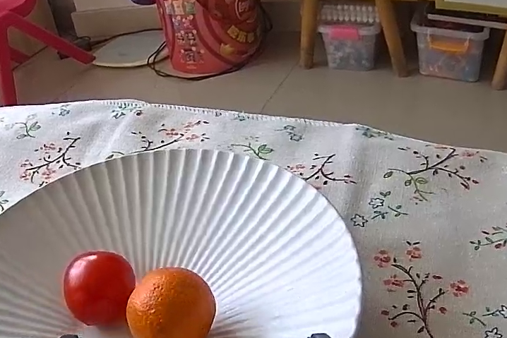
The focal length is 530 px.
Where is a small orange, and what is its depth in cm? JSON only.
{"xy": [172, 308], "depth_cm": 22.0}
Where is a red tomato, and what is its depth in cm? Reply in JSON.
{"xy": [98, 282], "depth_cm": 25.2}
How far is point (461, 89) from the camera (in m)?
0.996
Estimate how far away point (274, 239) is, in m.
0.259
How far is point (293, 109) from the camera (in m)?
1.062
